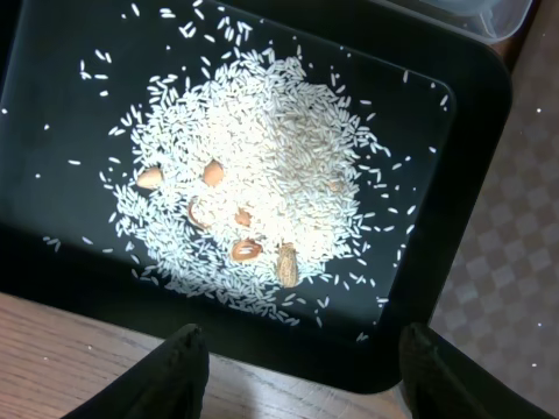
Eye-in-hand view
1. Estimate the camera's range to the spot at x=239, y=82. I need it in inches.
Approximately 8.4 inches.
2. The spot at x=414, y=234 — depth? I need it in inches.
Its depth is about 8.8 inches.
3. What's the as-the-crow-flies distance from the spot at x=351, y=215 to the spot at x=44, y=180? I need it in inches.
roughly 7.0 inches
